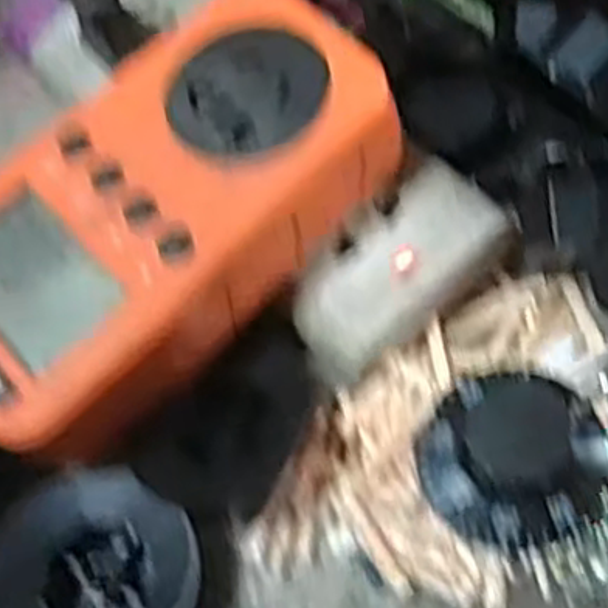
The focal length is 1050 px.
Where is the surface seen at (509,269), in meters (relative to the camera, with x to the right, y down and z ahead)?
(0.059, -0.010, 0.300)

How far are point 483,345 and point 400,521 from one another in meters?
0.053

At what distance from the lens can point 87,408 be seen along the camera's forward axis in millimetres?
248

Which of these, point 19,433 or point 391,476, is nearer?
point 19,433

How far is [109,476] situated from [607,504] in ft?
0.411

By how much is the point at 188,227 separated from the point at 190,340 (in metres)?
0.028

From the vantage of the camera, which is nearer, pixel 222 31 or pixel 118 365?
pixel 118 365

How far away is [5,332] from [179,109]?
6.9cm

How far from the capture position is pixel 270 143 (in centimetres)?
25.9

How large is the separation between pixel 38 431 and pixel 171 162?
0.071 meters

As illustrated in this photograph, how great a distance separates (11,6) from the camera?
1.118ft

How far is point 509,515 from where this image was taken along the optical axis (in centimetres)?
26.0

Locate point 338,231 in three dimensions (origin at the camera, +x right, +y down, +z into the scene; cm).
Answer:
(1.0, -2.0, 28.6)

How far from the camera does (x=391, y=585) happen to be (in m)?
0.264

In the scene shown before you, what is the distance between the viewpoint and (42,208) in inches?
10.50

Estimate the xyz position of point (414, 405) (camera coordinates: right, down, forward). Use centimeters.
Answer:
(3.0, 2.7, 28.0)

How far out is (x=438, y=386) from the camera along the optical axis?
284mm

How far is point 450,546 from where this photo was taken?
0.266 meters

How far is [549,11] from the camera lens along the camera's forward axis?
0.297 m

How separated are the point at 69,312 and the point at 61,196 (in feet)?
0.099
